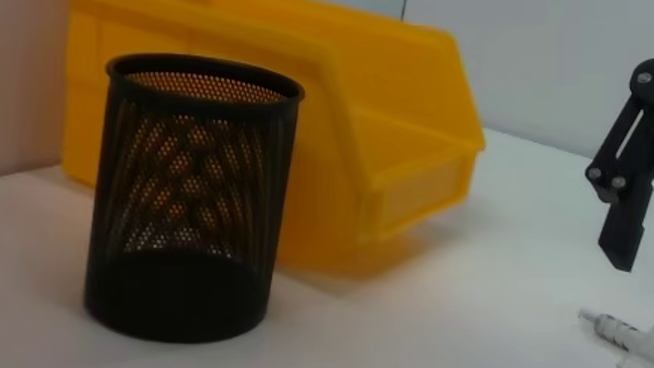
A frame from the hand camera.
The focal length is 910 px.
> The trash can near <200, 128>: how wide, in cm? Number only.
7.6
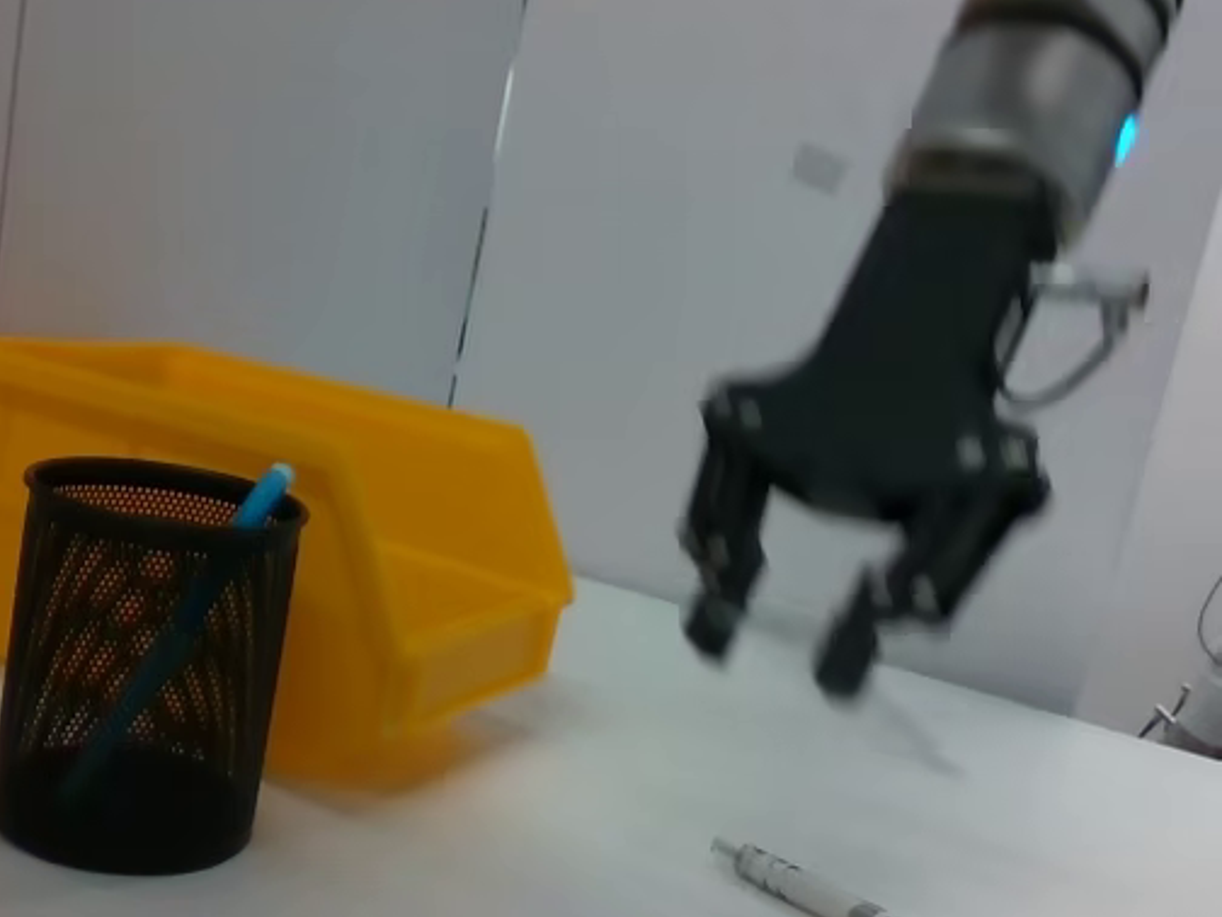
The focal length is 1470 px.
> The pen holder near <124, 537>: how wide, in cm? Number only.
7.6
